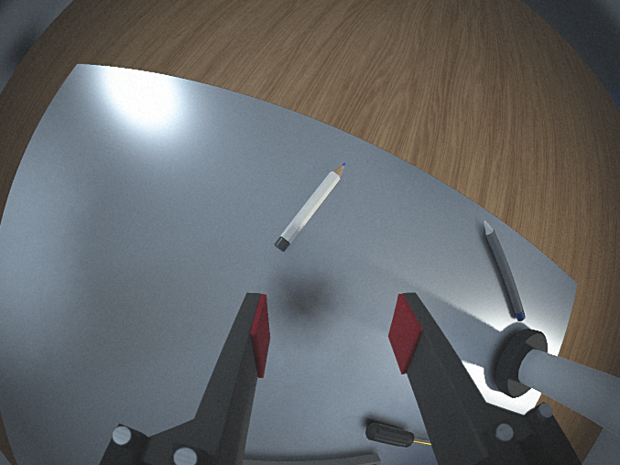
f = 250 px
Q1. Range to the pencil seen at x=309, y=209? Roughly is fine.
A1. 21 centimeters

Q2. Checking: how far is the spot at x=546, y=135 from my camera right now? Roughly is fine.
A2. 108 centimeters

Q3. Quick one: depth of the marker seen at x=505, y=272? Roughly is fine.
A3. 21 centimeters

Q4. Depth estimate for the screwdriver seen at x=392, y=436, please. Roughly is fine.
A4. 18 centimeters

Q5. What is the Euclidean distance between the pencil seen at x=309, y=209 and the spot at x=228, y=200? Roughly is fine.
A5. 7 centimeters

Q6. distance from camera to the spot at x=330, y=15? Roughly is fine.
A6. 108 centimeters

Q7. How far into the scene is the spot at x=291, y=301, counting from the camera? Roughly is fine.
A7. 21 centimeters

